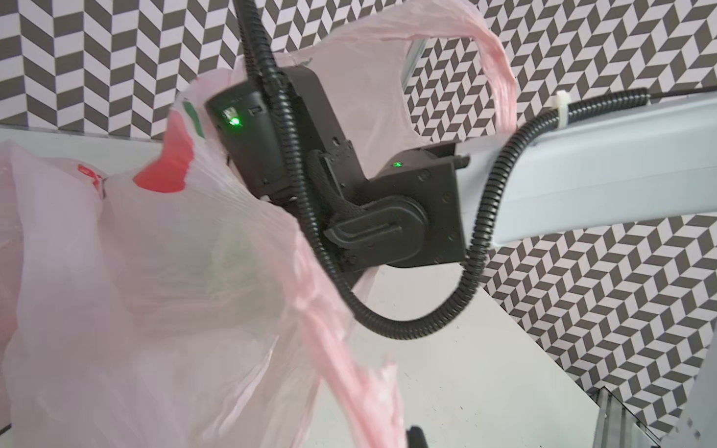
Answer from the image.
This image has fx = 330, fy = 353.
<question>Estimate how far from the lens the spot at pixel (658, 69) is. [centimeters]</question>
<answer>49.2</answer>
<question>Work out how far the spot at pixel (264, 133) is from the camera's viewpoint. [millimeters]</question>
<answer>186</answer>
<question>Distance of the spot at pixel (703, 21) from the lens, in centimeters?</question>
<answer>45.6</answer>
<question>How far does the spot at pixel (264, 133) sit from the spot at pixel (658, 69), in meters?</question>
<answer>0.631</answer>
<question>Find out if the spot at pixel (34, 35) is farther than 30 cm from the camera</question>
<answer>yes</answer>
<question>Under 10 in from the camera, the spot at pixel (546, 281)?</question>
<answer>no</answer>
